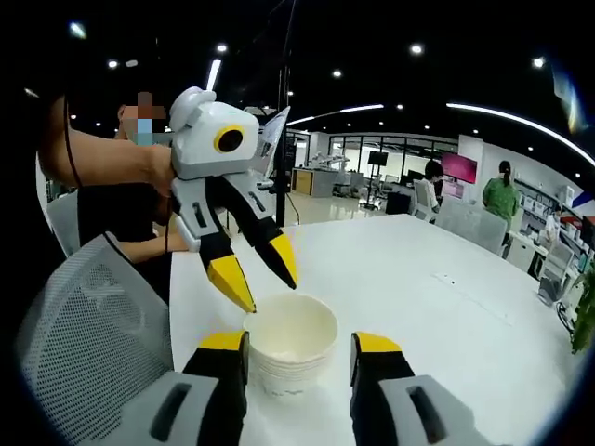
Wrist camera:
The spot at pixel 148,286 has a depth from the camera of 258 mm.
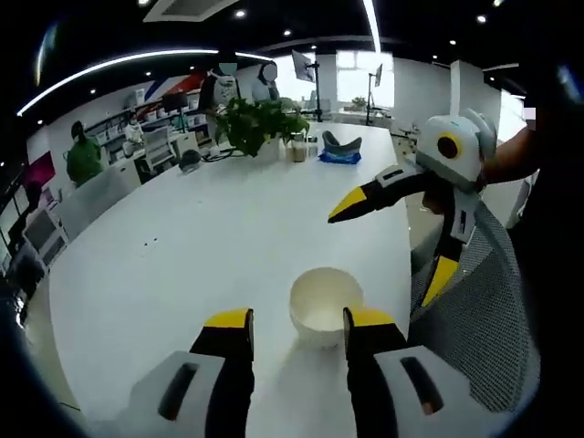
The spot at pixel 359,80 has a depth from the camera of 4161 mm.
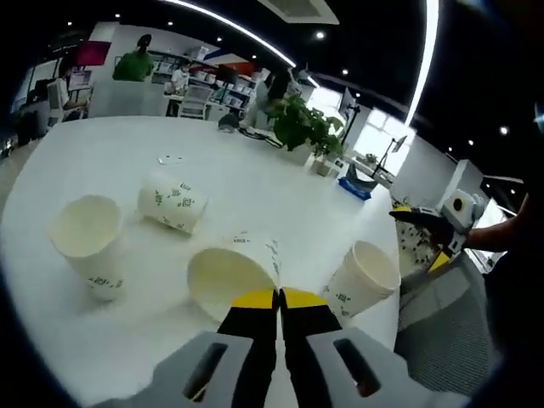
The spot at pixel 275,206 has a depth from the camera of 405 mm.
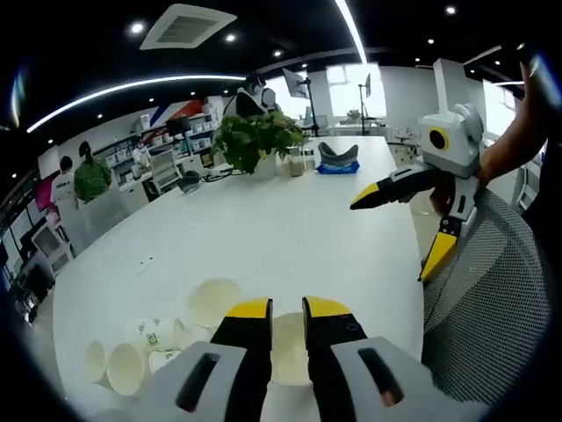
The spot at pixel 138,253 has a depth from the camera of 434 mm.
